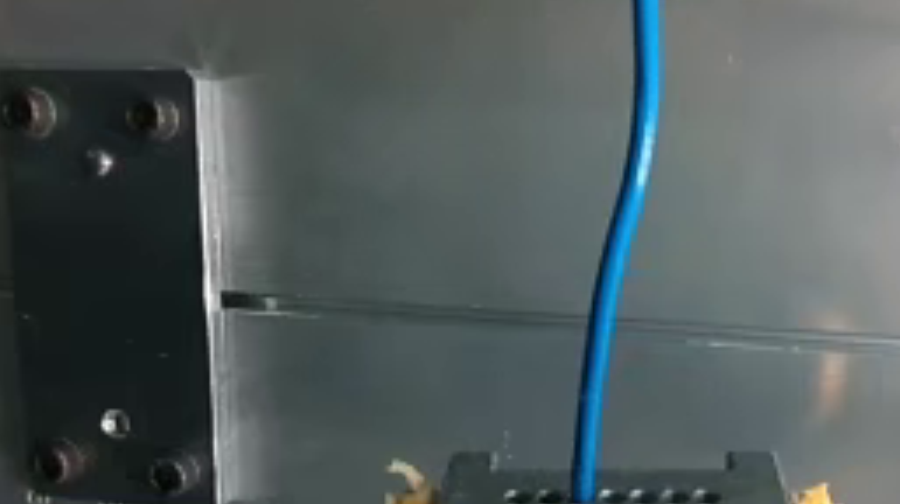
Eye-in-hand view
The longest measurement of the black plate is around 98 mm.
The image puts the black plate at a depth of 241 mm.
